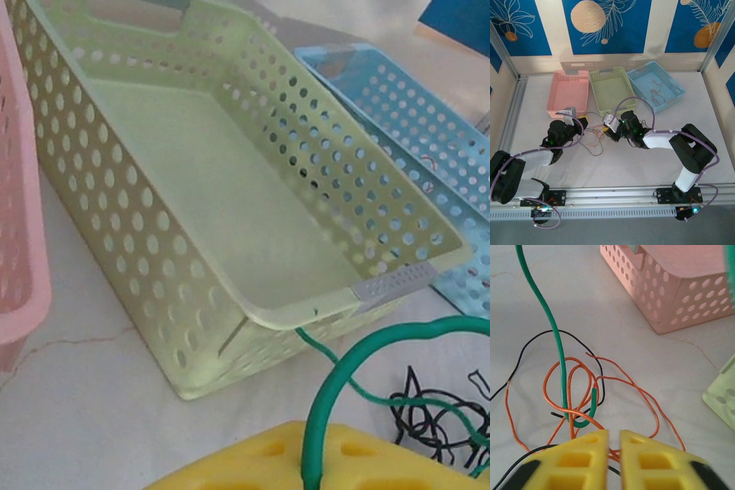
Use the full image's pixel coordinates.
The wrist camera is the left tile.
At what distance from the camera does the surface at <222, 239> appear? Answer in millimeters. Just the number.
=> 350
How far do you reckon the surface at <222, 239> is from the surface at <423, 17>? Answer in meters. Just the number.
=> 0.428
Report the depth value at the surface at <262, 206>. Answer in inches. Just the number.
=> 15.6
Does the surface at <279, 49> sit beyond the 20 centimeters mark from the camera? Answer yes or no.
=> yes
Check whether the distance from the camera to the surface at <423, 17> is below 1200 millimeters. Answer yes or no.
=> yes
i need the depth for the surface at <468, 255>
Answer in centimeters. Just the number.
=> 32.1
